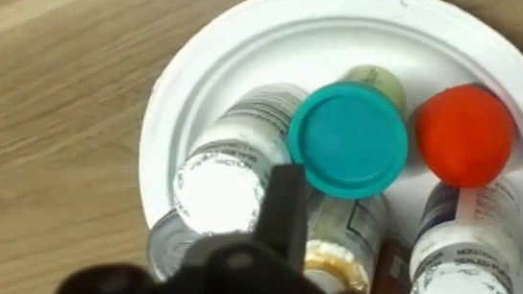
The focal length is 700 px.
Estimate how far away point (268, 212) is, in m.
0.132
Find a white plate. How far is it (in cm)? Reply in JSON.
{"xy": [311, 29], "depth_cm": 32.8}
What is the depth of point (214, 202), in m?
0.280
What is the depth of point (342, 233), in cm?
29.7
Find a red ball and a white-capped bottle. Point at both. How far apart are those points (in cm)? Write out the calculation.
Red ball: pixel (464, 123), depth: about 30.6 cm
White-capped bottle: pixel (464, 253), depth: about 27.9 cm
Gap in the image plane: about 5.0 cm
Depth gap = 30.6 - 27.9 = 2.7 cm
Distance = sqrt(gap in the image plane^2 + depth gap^2) = sqrt(5.0^2 + 2.7^2) = 5.7 cm
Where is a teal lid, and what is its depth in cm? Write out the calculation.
Pixel: (345, 133)
Edge pixels: (315, 92), (385, 189)
Span in pixels = sqrt((385 - 315)^2 + (189 - 92)^2) = 120 px
Physical span: about 5.1 cm
Distance from the camera = focal length * physical span / span in pixels = 700 * 5.1 / 120 = 29.7 cm
